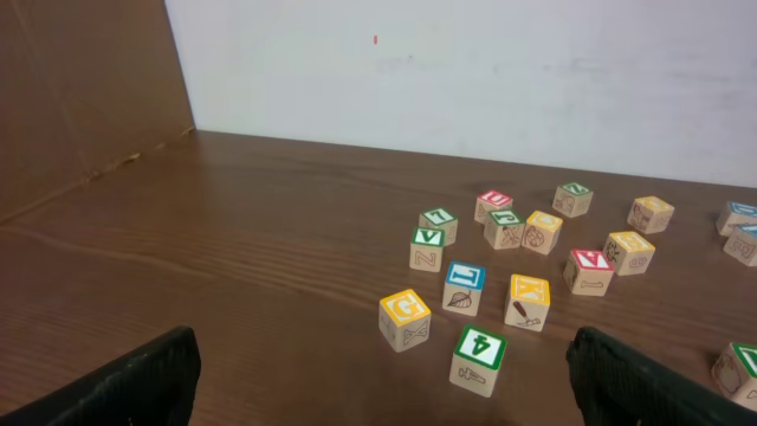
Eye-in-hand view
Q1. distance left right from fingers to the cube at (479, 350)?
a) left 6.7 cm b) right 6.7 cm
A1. b) right 6.7 cm

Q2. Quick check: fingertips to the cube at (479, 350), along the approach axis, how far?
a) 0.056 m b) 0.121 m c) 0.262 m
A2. b) 0.121 m

